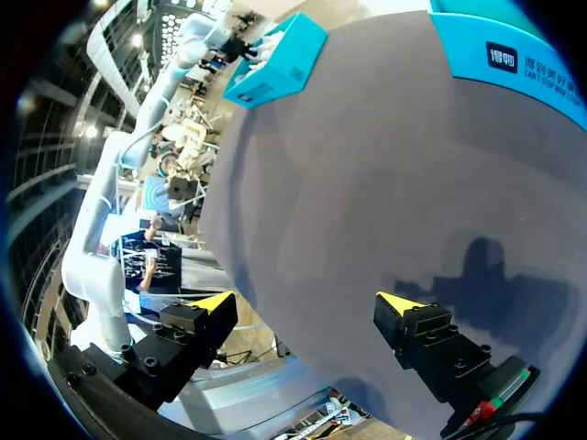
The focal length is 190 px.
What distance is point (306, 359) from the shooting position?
34.9 cm

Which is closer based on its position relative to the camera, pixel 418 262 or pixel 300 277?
pixel 418 262

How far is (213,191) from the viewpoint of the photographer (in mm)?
837

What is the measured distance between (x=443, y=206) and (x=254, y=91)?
25.11 inches

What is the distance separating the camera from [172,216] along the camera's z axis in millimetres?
3762

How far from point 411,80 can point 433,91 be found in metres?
0.055

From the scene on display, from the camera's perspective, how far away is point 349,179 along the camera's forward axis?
0.333 metres

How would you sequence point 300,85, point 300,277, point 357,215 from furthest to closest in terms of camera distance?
point 300,85 → point 300,277 → point 357,215

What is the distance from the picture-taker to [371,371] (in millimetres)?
250

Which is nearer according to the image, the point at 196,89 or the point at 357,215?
the point at 357,215

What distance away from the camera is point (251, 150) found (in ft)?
1.999

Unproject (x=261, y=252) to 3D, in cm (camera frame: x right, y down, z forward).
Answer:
(-11.7, 7.1, 49.3)

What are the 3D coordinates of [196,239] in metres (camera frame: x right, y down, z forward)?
(-2.285, 0.297, 3.558)

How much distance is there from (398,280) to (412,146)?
21.0 cm

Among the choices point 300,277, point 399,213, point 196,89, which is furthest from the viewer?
point 196,89

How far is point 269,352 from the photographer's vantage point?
1.613m

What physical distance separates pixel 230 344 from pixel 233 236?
2479 millimetres

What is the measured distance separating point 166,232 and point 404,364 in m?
5.216

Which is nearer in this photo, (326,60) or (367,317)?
(367,317)

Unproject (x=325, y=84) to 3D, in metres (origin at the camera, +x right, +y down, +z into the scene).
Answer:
(0.049, -0.366, 0.403)

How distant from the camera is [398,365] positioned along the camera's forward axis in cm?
22.1

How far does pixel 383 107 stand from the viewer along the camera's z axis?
0.955 ft

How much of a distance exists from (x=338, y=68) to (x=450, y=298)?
0.552m
